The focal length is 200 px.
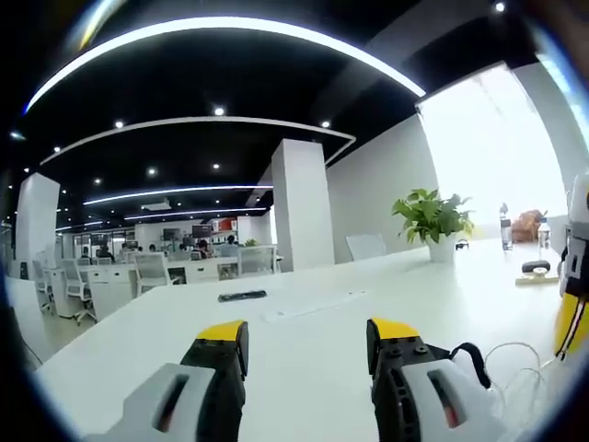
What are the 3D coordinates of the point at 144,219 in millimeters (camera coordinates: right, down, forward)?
(-4658, -388, 4273)

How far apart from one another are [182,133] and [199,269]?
231.0 cm

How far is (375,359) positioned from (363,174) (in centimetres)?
348.0

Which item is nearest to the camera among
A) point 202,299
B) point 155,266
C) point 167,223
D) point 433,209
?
point 202,299

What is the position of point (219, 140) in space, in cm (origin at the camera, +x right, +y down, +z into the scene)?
(-148.2, -163.2, 293.6)

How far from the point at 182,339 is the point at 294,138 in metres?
3.460

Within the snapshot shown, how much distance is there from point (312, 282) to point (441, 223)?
1.957 feet

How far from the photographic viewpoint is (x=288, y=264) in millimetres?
2991

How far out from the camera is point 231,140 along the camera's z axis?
9.859 feet

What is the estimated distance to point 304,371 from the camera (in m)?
0.183

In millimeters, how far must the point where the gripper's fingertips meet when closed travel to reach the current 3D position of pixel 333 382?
117

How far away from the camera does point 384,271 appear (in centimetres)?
70.0

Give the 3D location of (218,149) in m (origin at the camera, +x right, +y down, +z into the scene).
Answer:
(-1.599, -1.569, 3.187)

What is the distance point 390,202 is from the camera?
2.722 metres

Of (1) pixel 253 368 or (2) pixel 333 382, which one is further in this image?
(1) pixel 253 368

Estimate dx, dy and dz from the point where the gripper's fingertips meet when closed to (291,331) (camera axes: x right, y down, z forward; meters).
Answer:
(-0.017, 0.111, 0.167)

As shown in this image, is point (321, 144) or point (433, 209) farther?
point (321, 144)

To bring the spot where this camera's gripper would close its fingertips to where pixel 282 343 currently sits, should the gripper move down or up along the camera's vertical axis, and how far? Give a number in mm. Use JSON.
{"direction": "down", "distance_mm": 111}

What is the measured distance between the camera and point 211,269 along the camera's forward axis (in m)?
2.068

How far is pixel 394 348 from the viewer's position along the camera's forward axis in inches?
2.60

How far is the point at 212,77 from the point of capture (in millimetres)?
1569

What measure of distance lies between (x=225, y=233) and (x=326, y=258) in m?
2.964

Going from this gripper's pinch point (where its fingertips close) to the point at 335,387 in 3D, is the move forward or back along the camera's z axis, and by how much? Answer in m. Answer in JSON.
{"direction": "forward", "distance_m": 0.027}

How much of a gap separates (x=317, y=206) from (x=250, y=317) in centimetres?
281.4

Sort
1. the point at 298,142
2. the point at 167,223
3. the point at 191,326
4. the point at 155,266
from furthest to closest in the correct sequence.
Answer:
the point at 167,223
the point at 298,142
the point at 155,266
the point at 191,326

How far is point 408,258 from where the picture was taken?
3.032 ft

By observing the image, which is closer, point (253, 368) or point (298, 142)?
point (253, 368)
